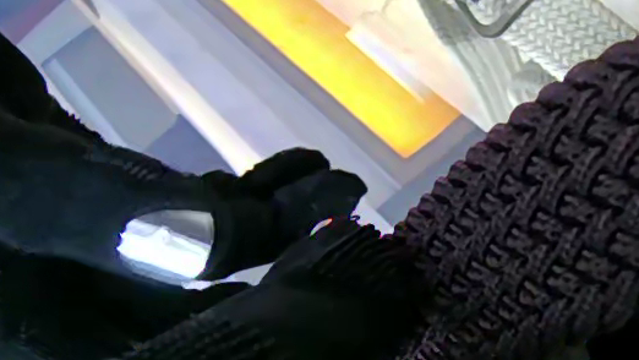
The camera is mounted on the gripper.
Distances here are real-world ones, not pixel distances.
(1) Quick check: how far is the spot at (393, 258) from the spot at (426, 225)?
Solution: 0.7 cm.
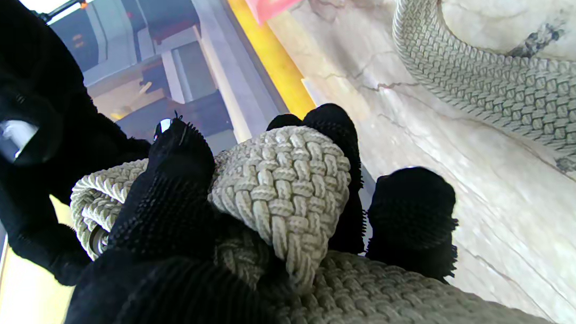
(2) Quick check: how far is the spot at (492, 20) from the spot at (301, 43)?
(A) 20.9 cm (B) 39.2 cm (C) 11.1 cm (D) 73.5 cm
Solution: B
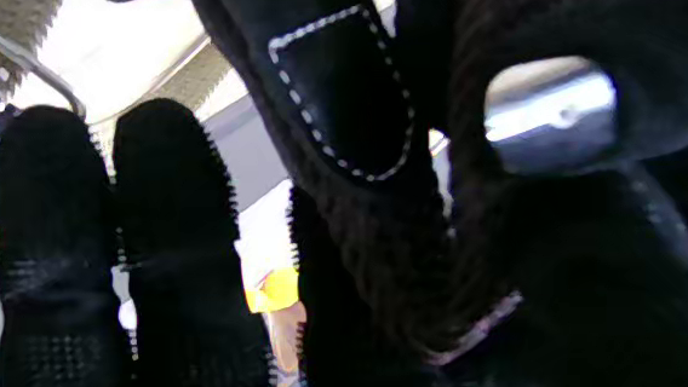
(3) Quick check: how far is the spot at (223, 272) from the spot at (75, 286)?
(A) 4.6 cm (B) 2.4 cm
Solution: B
